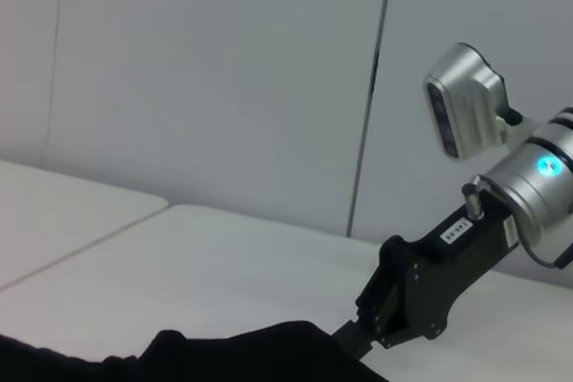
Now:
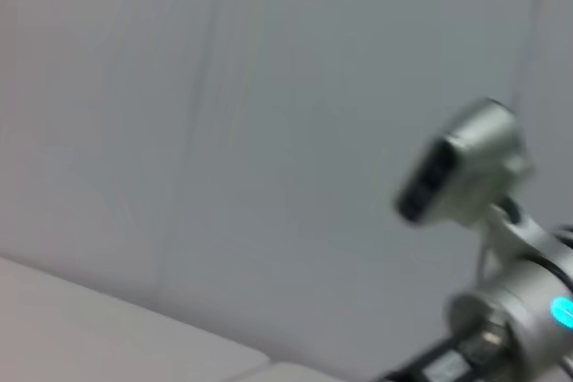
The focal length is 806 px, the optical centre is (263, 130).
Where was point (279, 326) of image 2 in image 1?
[176, 170]
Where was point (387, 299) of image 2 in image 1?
[282, 130]
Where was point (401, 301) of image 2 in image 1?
[295, 131]
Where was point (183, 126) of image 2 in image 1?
out of view
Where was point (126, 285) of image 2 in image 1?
[12, 146]
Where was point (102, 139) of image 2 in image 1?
out of view
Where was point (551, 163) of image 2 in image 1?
out of view
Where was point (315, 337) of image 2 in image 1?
[213, 176]
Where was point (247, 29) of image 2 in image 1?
out of view
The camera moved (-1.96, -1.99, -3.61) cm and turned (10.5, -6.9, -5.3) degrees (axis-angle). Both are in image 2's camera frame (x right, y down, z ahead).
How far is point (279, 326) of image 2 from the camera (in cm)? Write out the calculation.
Same point in image 1: (176, 170)
Lens distortion: small
Without the rotation = (176, 170) rotated by (-10.5, 6.9, 5.3) degrees = (262, 316)
Shift in x = 262 - 279 = -17 px
Pixels from centre = 262 - 263 = -1 px
Depth = (focal length * move right - pixels from centre * move ahead) / shift = (806 * (-1.96) - (-1) * (-3.61)) / (-17) = (-1579.76 - 3.61) / (-17) = -1583.37 / (-17) = 93.1 cm
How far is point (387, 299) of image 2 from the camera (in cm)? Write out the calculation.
Same point in image 1: (282, 130)
Lens distortion: small
Without the rotation = (282, 130) rotated by (-10.5, 6.9, 5.3) degrees = (374, 287)
Shift in x = 374 - 387 = -13 px
Pixels from centre = 374 - 263 = 111 px
Depth = (focal length * move right - pixels from centre * move ahead) / shift = (806 * (-1.96) - 111 * (-3.61)) / (-13) = (-1579.76 - (-400.71)) / (-13) = -1179.05 / (-13) = 90.7 cm
